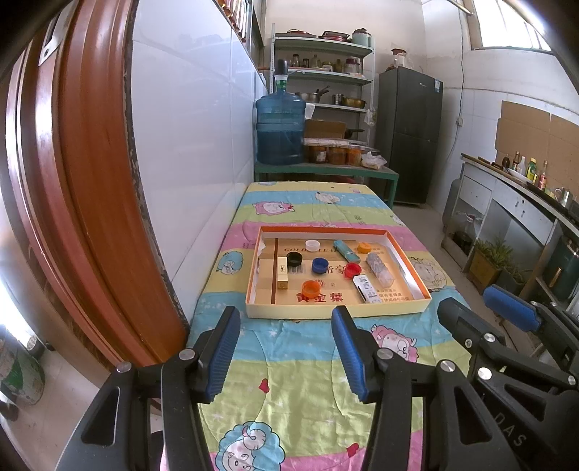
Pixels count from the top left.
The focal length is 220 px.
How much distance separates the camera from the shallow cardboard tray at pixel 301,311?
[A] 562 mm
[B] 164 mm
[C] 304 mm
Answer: C
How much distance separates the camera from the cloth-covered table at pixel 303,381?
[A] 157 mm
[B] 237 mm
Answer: B
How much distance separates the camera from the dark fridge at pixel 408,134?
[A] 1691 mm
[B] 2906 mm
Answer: A
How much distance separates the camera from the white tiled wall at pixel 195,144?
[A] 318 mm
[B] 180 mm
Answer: A
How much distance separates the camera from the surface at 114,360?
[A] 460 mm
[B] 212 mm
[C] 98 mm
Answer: B
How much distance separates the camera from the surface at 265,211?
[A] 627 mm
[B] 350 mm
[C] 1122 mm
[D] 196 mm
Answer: A
